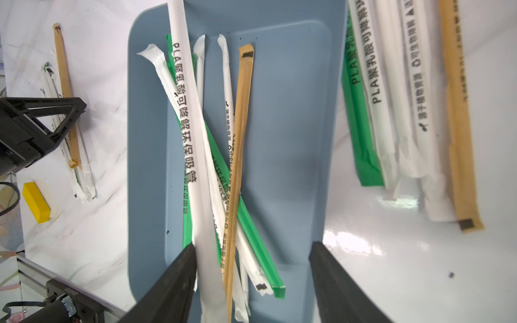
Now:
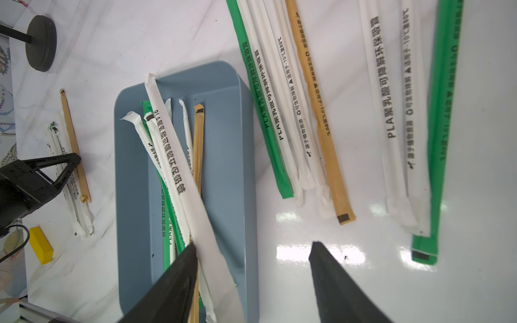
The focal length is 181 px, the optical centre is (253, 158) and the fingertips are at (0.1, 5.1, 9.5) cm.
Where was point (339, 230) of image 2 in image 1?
[456, 237]
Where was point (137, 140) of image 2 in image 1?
[158, 88]
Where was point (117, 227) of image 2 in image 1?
[128, 194]
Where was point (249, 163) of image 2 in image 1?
[326, 131]
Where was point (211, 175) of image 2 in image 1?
[255, 144]
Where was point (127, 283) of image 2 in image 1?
[137, 260]
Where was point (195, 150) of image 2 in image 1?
[238, 108]
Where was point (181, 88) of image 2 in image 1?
[223, 21]
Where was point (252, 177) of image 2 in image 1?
[324, 151]
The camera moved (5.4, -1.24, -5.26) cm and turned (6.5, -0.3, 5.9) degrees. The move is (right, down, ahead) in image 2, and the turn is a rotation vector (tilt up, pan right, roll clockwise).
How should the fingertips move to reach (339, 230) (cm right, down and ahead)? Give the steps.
In image 1: (456, 237)
Lens distortion: small
Without the rotation = (456, 237) rotated by (-6.5, 0.3, -5.9) degrees = (477, 240)
Disparity in x = 477 - 339 = 138 px
Pixels from centre = 477 - 253 = 224 px
Depth = (focal length × move right - pixels from centre × move ahead) / disparity = (181 × 5.4 - 224 × (-5.26)) / 138 = (977.4 - (-1178.24)) / 138 = 2155.64 / 138 = 15.6 cm
Right of the camera ≈ 7.5 cm
Down from the camera ≈ 5.8 cm
From the fingertips = (right, down, depth) - fingertips = (7.5, 5.8, 15.6) - (0.1, 5.1, 9.5) = (7.4, 0.7, 6.1) cm
Between the fingers? no
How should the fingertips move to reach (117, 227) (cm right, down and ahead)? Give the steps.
In image 1: (128, 194)
Lens distortion: small
Without the rotation = (128, 194) rotated by (-6.5, 0.3, -5.9) degrees = (131, 229)
Disparity in x = 131 - 117 = 14 px
Pixels from centre = 131 - 253 = -122 px
Depth = (focal length × move right - pixels from centre × move ahead) / disparity = (181 × 5.4 - (-122) × (-5.26)) / 14 = (977.4 - 641.72) / 14 = 335.68 / 14 = 24.0 cm
Right of the camera ≈ -18.1 cm
Down from the camera ≈ 8.6 cm
From the fingertips = (right, down, depth) - fingertips = (-18.1, 8.6, 24.0) - (0.1, 5.1, 9.5) = (-18.2, 3.5, 14.5) cm
Between the fingers? no
